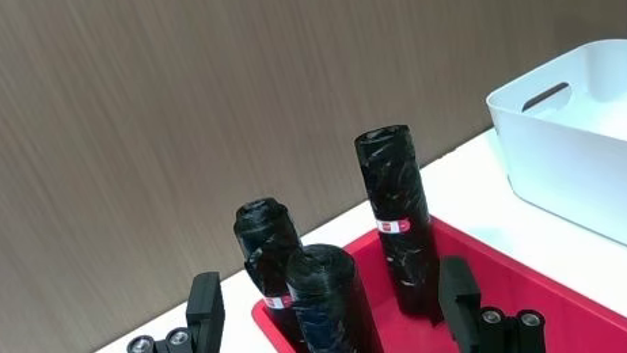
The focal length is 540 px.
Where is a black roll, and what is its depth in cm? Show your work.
Location: (338, 327)
Edge pixels: (303, 333), (369, 312)
Apparent size = √((369 - 303)² + (333 - 312)²) = 69 px
Real size ≈ 4.0 cm
Distance from the camera = focal length × real size / apparent size = 540 × 4.0 / 69 = 31.3 cm
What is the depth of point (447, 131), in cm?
71.2
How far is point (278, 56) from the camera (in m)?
0.583
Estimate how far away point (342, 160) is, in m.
0.646
